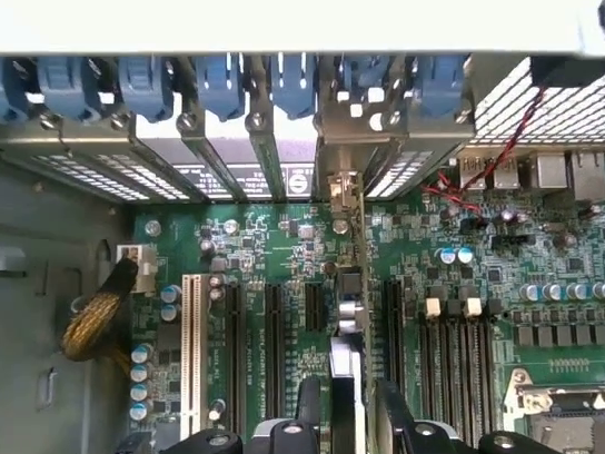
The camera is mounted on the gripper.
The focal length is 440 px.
How far back from the lens is the green motherboard at (261,234)?
a) 0.237 m b) 0.153 m
-> a
Who's farther from the camera here, the CPU socket at (566,411) or the surface at (55,286)?
a) the surface at (55,286) b) the CPU socket at (566,411)
-> b
Measure the CPU socket at (566,411) to the green motherboard at (261,234), straight line.
a) 0.186 m b) 0.089 m
-> a
camera to the surface at (318,317) distance pls
a) 0.228 m b) 0.114 m c) 0.161 m
-> a
depth of the surface at (568,272)
a) 0.140 m b) 0.234 m c) 0.652 m d) 0.391 m
-> b
